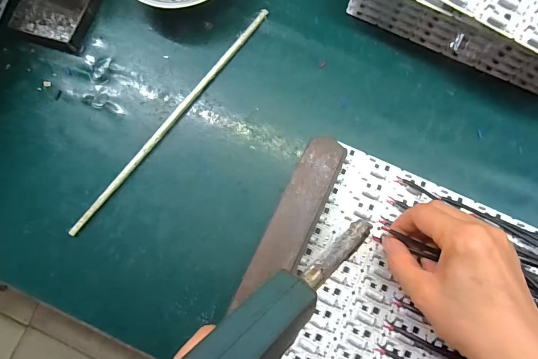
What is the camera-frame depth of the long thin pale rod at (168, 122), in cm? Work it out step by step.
Edge pixels: (267, 11), (70, 236)
Actual size across the view ≈ 28.8 cm
Size in pixels = sqrt((267 - 70)^2 + (236 - 11)^2) = 299 px
Focal length ≈ 340 px
Depth = focal length * actual size / size in pixels = 340 * 28.8 / 299 = 32.7 cm
